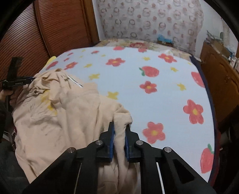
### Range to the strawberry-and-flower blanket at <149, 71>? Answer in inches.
About 8.8 inches

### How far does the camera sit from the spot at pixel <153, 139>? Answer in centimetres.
About 11.8 centimetres

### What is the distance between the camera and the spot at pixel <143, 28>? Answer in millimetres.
About 1388 millimetres

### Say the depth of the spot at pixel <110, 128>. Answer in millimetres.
About 100 millimetres

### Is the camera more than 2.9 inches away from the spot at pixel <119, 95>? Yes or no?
Yes

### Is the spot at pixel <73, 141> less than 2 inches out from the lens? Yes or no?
No

